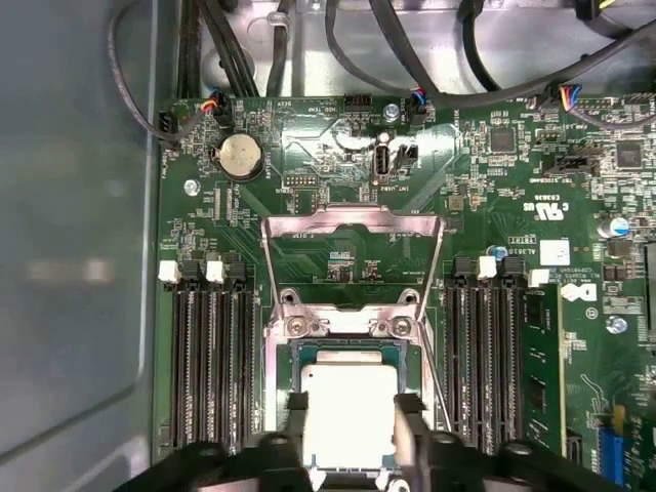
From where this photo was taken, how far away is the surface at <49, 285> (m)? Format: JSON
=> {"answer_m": 0.124}
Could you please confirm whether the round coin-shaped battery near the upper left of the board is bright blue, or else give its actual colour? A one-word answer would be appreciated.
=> Silver
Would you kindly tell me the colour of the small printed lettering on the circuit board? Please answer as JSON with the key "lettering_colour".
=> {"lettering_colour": "white"}
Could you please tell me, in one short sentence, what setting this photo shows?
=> It shows the inside of a metal computer case with a motherboard fitted in it.
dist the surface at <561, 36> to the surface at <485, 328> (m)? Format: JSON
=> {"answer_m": 0.154}
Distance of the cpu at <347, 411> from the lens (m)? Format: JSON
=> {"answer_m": 0.175}
